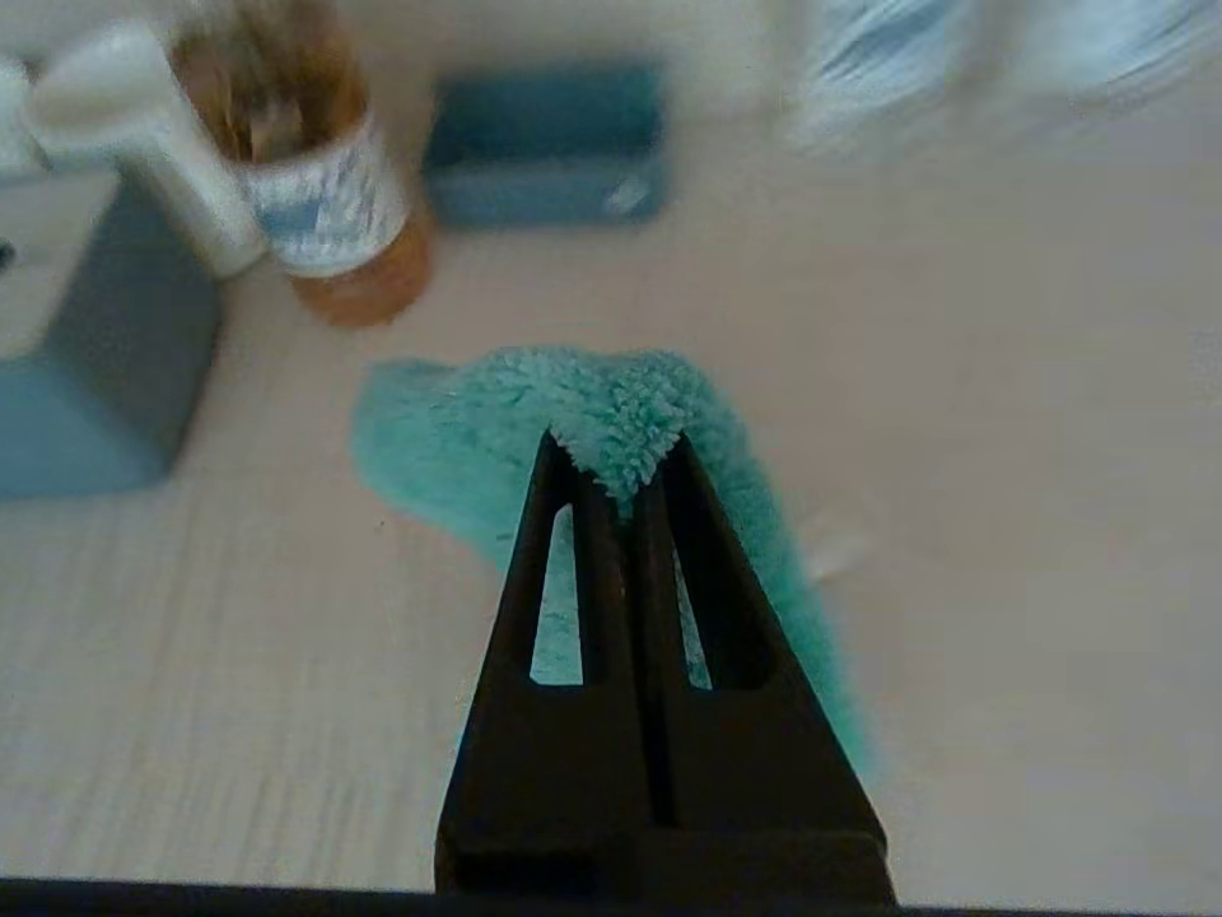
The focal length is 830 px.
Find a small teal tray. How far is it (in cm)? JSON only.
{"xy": [545, 142], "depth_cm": 40.3}
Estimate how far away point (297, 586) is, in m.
0.319
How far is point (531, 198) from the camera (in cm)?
38.6
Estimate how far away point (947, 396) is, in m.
0.317
